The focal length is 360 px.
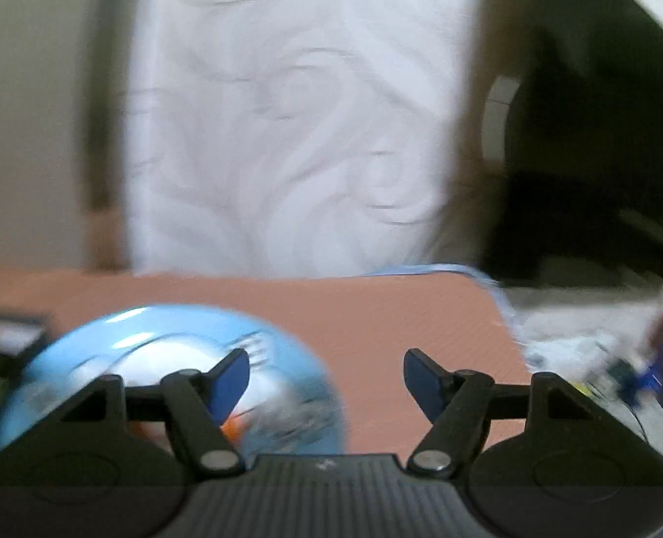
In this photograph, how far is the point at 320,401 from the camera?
20.6 centimetres

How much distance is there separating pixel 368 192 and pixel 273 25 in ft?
0.79

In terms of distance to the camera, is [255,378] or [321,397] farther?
[255,378]

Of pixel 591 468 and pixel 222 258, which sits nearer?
pixel 591 468

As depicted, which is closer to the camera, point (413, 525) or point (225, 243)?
point (413, 525)

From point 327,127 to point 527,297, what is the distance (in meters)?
0.46

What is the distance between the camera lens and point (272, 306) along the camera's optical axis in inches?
13.00

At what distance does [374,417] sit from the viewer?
23.3 centimetres

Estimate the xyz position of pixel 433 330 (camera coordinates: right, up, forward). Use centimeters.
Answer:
(10.0, -6.1, 34.5)

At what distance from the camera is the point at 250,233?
456 millimetres

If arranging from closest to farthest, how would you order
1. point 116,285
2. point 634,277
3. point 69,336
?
point 69,336, point 116,285, point 634,277

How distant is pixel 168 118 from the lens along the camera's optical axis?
0.37 meters

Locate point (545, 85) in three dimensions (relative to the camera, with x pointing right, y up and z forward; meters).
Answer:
(0.254, 0.217, 0.337)

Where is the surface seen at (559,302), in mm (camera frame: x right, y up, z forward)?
(461, -67, 630)

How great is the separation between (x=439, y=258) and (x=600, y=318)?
550 millimetres

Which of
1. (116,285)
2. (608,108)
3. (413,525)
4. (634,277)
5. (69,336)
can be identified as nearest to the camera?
(413,525)

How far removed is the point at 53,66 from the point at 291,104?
0.938 feet

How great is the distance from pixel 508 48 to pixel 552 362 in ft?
2.22

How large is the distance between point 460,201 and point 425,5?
0.902 ft

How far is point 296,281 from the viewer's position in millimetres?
383

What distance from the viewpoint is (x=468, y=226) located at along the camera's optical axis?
18.69 inches

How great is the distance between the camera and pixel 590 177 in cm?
40.9

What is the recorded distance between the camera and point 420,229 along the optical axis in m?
0.50
